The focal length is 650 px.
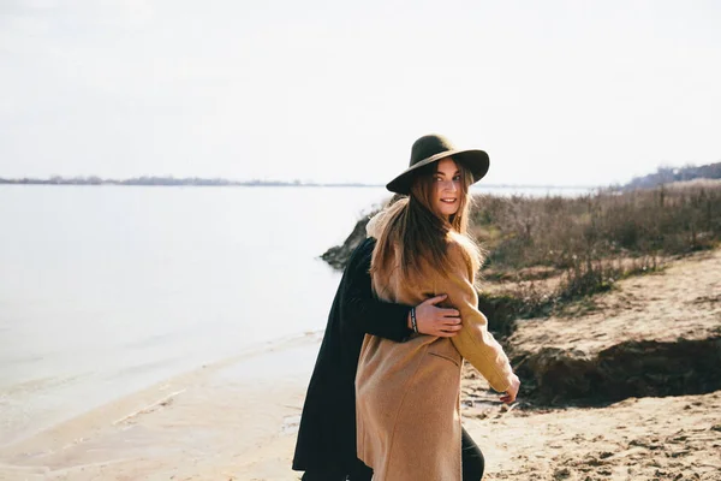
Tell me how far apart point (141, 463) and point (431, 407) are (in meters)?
5.58

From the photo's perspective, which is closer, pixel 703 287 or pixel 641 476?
pixel 641 476

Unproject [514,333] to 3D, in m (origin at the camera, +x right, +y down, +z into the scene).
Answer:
(2.16, 1.30, 9.06)

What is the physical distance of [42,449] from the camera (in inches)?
299

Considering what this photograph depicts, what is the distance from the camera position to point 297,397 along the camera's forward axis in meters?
9.37

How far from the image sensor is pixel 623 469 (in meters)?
4.17

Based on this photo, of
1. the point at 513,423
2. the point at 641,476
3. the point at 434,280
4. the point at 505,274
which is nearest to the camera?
the point at 434,280

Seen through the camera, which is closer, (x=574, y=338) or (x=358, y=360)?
(x=358, y=360)

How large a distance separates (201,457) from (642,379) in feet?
15.7

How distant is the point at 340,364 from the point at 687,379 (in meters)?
4.89

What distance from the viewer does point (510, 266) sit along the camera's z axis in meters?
12.6

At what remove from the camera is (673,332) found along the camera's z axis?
6.96 meters

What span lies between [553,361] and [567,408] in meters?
0.83

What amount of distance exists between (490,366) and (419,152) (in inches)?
35.0

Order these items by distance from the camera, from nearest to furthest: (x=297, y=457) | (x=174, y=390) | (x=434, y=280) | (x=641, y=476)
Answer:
1. (x=434, y=280)
2. (x=297, y=457)
3. (x=641, y=476)
4. (x=174, y=390)

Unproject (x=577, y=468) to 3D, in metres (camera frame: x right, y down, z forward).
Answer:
(1.47, 1.54, 4.39)

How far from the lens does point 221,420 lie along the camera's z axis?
857 cm

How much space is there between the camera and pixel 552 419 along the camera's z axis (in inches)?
241

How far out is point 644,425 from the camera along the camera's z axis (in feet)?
16.5

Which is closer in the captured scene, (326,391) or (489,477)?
(326,391)

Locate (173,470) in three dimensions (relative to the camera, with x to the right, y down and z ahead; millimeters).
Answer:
(-1934, 2381, 6703)

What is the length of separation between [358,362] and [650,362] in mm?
5088

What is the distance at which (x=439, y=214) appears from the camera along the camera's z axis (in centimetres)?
261
